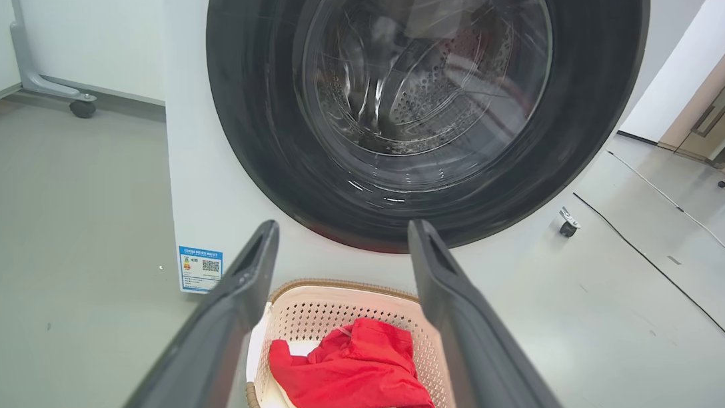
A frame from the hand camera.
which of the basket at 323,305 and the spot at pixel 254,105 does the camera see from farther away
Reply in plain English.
The basket at 323,305, by depth.
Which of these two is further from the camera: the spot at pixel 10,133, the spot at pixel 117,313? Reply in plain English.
The spot at pixel 10,133 is deeper.
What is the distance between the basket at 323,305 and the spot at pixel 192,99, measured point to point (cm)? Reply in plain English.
36.0 cm
